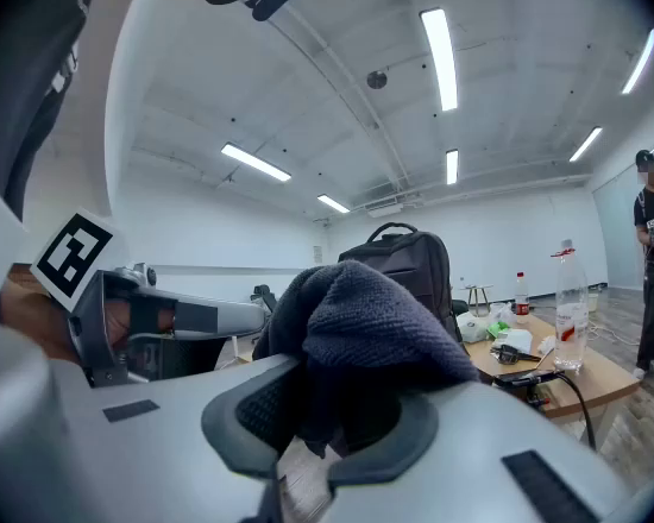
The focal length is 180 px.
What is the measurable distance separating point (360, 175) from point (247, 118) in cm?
272.8

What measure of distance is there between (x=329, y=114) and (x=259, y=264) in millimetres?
3293

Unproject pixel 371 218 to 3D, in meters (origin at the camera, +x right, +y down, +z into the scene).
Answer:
(1.394, -1.359, 5.457)

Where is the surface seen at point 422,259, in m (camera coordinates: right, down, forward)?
(0.208, -0.004, 0.365)

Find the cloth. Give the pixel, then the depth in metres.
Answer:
(363, 329), 0.072 metres

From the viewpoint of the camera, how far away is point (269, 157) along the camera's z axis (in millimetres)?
3029

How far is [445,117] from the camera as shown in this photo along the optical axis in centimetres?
239.9

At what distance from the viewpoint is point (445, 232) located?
4.162m

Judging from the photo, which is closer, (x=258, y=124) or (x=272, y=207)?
(x=258, y=124)

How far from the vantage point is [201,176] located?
2860 mm

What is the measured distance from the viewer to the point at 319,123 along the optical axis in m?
2.487

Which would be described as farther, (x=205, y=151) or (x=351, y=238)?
(x=351, y=238)

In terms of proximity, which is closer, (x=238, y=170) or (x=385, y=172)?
(x=238, y=170)

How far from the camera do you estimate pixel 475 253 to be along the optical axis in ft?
12.149

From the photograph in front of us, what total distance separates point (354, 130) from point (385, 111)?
2.072 ft

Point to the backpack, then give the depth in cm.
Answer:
[404,263], 39.6 cm

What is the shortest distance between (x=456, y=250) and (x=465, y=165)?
218.2 cm

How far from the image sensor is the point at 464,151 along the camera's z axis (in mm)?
3233

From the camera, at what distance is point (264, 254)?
162.42 inches
